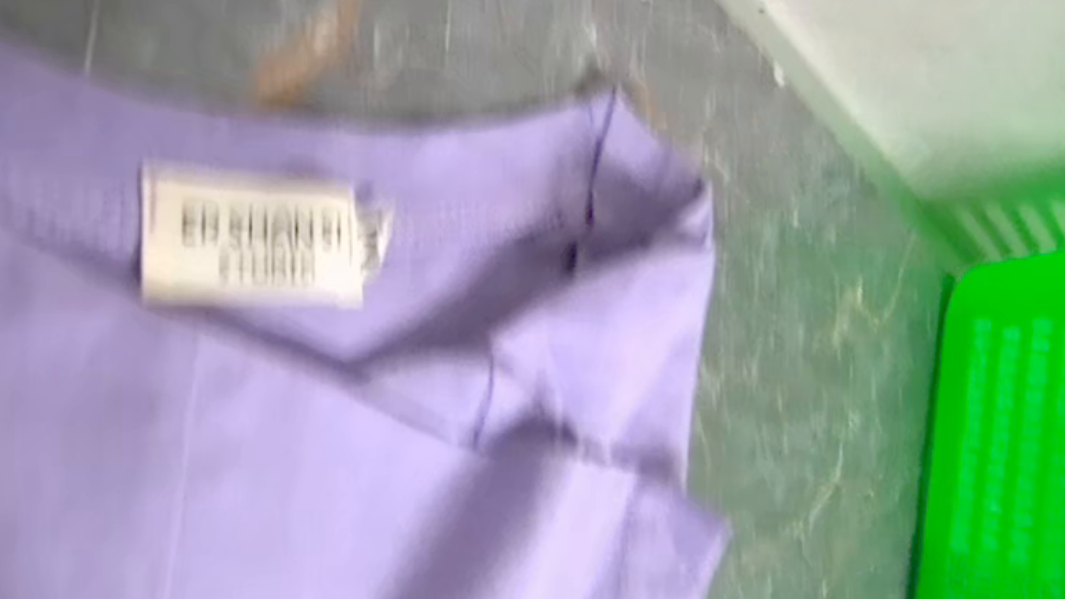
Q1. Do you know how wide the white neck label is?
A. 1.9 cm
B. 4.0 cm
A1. A

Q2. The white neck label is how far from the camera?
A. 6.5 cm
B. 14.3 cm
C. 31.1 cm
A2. B

